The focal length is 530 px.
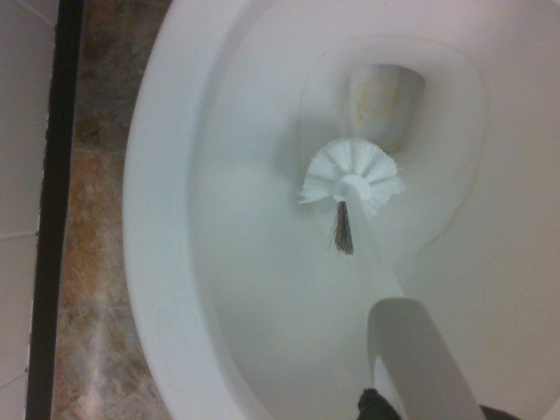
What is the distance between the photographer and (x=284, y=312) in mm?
423

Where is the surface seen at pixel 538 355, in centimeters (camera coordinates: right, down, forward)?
(18.3, 10.8, 38.2)

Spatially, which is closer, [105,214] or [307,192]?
[307,192]

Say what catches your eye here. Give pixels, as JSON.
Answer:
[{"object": "round bristly white brush", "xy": [352, 180]}]

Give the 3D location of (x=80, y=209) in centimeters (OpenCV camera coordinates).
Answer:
(-25.7, 0.7, 68.3)

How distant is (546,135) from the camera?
408 mm

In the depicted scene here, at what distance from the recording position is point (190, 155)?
12.26 inches

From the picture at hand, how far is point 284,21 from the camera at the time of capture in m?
0.391

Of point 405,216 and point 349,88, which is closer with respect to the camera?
point 405,216

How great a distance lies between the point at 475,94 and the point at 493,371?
236 mm

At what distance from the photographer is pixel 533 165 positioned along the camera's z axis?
418mm

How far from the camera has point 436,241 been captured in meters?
0.468

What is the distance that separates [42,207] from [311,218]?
33.5 centimetres

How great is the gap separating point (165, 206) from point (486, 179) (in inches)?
11.20

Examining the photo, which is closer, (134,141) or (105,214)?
(134,141)

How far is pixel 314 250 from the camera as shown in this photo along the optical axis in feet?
1.511

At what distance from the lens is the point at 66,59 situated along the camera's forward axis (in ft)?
2.084

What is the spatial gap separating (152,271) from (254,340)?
0.384 ft
